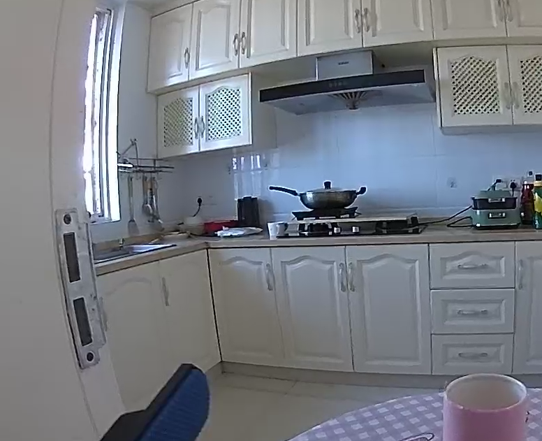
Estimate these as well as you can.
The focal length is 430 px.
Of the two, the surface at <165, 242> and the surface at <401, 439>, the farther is the surface at <165, 242>.
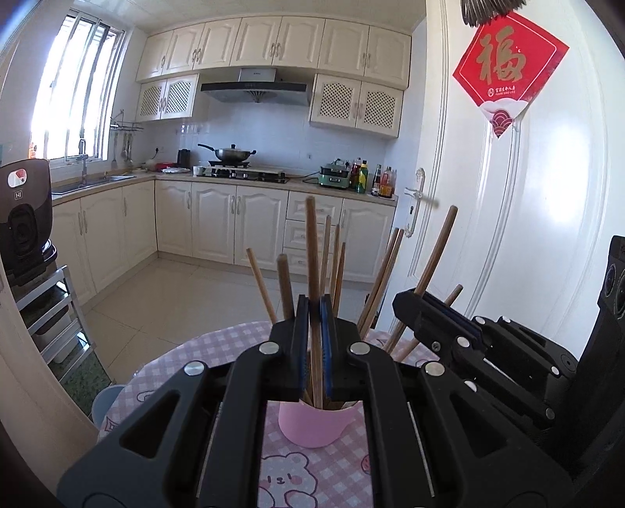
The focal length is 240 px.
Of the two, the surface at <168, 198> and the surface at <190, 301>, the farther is the surface at <168, 198>.
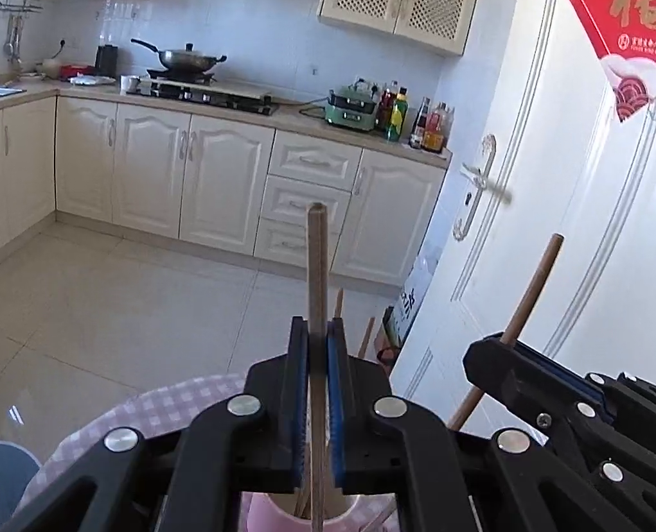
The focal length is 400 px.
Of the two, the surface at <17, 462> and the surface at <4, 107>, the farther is the surface at <4, 107>.
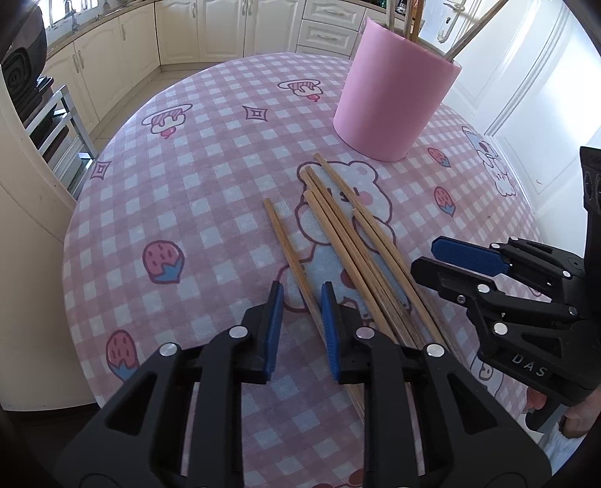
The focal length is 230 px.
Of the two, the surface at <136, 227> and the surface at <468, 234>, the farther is the surface at <468, 234>.
